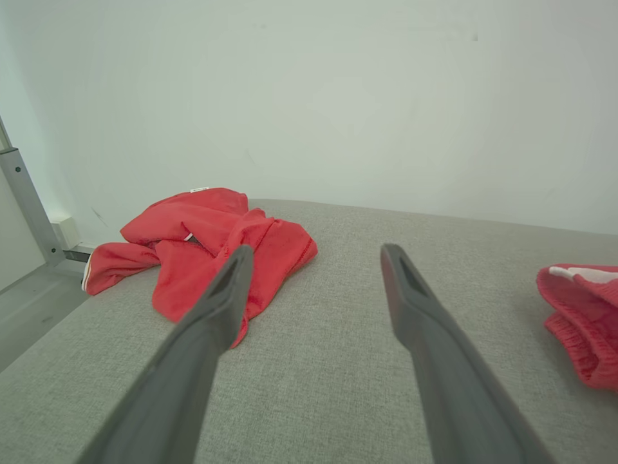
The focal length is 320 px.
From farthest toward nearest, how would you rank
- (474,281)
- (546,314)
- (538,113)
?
(538,113) → (474,281) → (546,314)

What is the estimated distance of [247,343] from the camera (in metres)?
0.25

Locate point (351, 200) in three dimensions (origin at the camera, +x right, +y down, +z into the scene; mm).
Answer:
(88, -64, 648)

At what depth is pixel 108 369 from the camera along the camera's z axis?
0.768ft

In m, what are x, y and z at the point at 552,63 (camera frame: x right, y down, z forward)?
(0.383, -0.266, 0.477)

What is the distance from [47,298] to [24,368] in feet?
2.46

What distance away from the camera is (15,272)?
0.73m

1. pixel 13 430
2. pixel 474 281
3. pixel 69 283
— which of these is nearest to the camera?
pixel 13 430

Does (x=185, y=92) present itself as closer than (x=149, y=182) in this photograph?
Yes

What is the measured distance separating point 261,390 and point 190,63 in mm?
631

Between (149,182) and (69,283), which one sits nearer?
(149,182)

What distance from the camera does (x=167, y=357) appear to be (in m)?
0.07

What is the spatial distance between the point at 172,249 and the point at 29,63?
2.491 feet

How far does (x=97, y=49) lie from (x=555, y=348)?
898 mm

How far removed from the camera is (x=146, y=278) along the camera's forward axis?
0.34m

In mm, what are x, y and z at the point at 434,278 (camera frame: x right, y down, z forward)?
(123, 46, 302)

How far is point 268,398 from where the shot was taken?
0.681ft

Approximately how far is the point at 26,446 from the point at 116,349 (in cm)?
8.2

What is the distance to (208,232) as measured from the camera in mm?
312

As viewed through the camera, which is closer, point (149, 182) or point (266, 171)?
point (266, 171)

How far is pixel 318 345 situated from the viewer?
241 millimetres

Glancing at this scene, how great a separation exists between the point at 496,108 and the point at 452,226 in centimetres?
26.0

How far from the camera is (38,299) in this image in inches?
31.61
